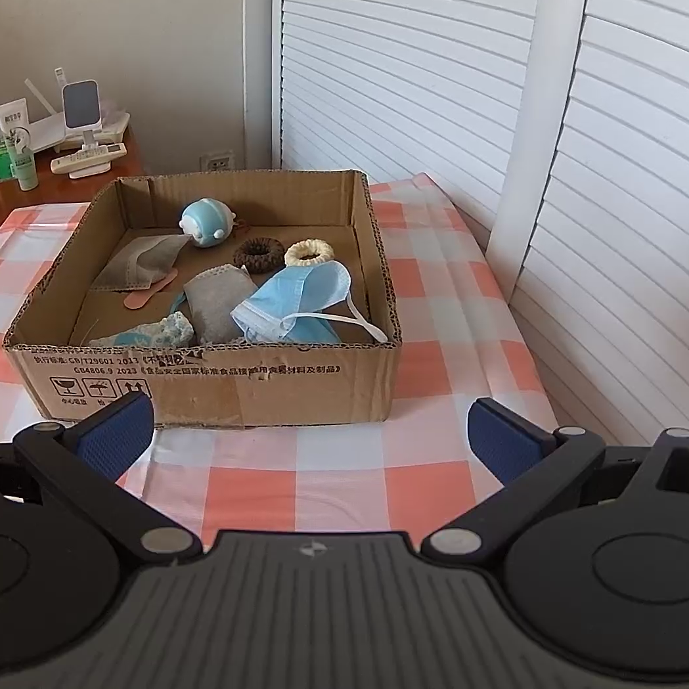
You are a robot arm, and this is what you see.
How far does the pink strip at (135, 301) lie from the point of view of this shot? 39.2 cm.
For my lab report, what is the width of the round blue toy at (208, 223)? 4.6 cm.
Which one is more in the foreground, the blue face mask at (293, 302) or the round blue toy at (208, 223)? The blue face mask.
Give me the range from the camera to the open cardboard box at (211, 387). 29.1 cm.
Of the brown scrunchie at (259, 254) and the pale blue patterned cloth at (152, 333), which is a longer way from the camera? The brown scrunchie.
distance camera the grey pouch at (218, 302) 37.0 cm.
